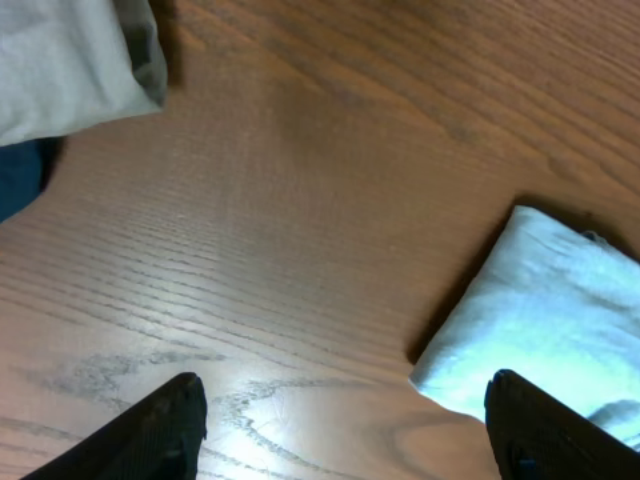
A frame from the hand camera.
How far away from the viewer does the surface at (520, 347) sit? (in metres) 0.262
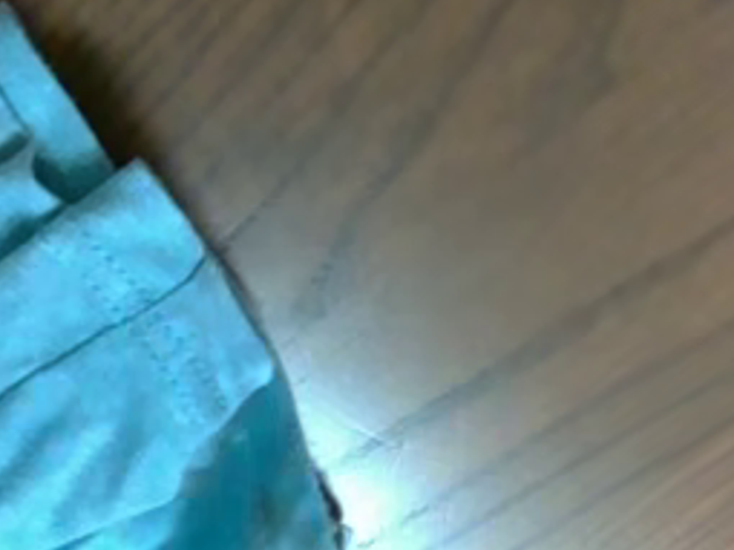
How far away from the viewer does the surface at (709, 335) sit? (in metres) 0.240
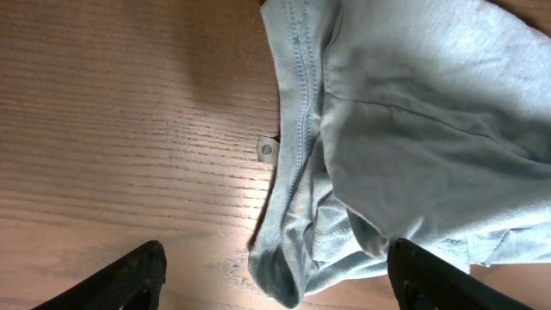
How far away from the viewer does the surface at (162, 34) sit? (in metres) 0.140
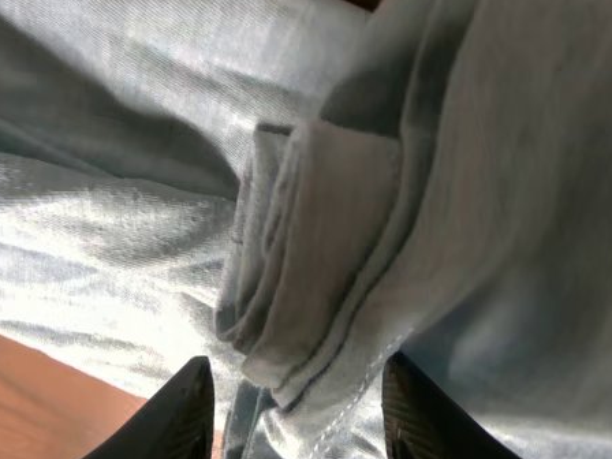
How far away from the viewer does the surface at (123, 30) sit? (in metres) 0.088
